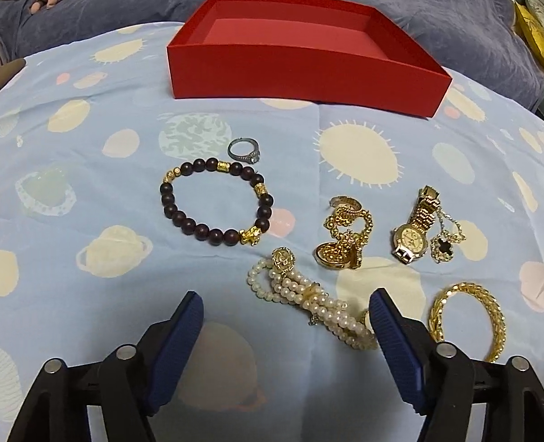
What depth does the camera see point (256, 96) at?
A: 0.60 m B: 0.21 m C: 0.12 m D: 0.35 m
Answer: B
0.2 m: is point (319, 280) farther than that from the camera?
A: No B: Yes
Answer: A
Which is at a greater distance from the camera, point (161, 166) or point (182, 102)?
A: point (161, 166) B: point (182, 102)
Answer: B
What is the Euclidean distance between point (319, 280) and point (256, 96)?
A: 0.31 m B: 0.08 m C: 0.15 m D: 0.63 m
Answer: C
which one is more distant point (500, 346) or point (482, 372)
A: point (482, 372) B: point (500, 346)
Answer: B
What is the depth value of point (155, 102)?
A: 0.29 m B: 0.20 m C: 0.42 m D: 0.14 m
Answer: B
